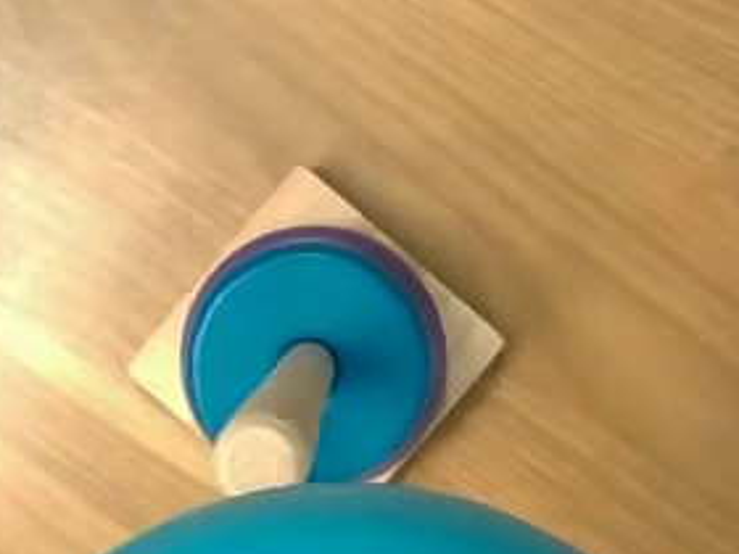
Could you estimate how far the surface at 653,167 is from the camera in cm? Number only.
33
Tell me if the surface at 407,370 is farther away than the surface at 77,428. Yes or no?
no
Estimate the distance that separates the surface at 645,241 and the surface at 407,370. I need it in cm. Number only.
11
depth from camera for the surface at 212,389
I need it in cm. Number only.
28
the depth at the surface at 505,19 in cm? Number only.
33
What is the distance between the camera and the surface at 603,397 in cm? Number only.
33
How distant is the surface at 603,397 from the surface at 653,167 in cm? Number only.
8
